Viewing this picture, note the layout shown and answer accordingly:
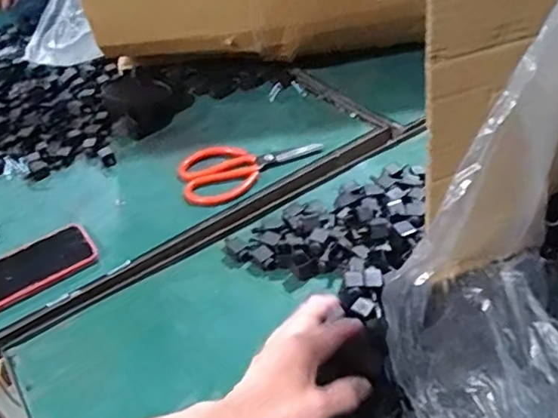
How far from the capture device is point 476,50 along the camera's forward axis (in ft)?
1.446

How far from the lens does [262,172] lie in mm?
742

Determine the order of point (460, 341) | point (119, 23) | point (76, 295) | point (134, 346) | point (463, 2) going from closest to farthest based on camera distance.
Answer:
point (463, 2) → point (460, 341) → point (134, 346) → point (76, 295) → point (119, 23)

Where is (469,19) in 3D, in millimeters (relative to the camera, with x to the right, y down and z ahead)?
(139, -139, 426)

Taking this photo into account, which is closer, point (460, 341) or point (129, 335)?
point (460, 341)

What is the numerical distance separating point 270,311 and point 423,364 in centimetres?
17.7

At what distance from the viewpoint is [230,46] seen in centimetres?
84.2

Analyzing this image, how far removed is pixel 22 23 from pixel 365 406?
85.5cm

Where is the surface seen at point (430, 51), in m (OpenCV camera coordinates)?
(0.111, -0.116, 0.430)

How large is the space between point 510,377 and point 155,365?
1.017 ft

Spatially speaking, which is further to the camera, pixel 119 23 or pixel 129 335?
pixel 119 23

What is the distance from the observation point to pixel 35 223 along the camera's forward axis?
68.7 cm

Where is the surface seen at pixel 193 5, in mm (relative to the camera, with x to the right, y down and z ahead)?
(-115, -275, 792)

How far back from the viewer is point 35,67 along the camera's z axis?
0.876 metres

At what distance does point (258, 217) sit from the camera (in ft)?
2.256

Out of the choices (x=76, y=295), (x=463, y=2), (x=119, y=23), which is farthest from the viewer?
(x=119, y=23)

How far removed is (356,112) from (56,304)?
0.470 metres

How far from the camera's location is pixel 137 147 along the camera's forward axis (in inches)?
31.53

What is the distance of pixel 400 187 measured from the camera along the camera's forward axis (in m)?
0.688

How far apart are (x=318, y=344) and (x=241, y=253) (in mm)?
217

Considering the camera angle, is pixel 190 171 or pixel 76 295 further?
pixel 190 171

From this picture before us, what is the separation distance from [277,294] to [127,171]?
0.284 m

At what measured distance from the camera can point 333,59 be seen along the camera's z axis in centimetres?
91.2
